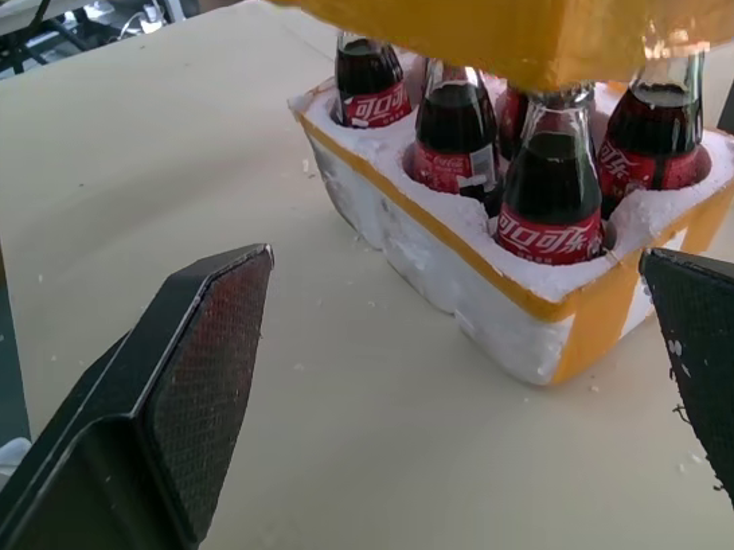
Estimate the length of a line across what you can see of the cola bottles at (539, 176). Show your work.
Physical size ≈ 4.0 cm
Edges: (505, 180), (596, 172)
Size in the image = √((596 - 505)² + (180 - 172)²) = 91 px
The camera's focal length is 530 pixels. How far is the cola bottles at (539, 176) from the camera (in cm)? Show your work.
Distance = focal length × physical size / size in the image = 530 × 4.0 / 91 = 23.3 cm
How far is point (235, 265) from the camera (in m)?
0.087
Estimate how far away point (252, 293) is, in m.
0.091
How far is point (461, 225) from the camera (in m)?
0.270
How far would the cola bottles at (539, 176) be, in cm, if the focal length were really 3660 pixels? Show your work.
Distance = focal length × physical size / size in the image = 3660 × 4.0 / 91 = 160.9 cm
